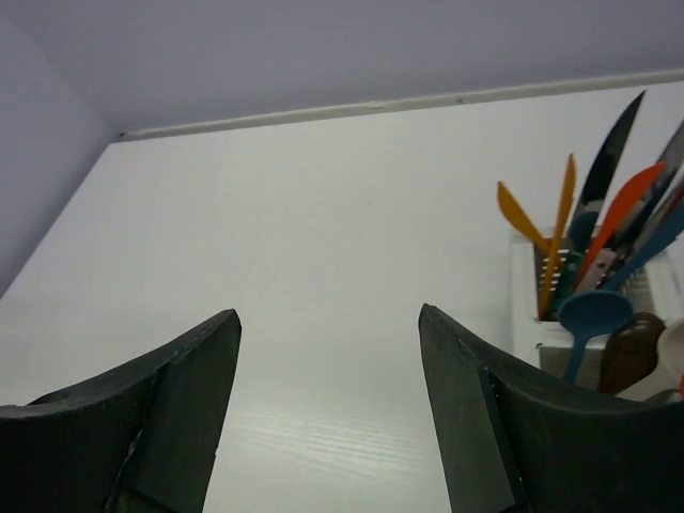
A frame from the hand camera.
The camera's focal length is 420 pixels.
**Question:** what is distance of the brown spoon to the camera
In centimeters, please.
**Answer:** 26.2 centimetres

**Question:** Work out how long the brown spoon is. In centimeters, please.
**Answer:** 5.2 centimetres

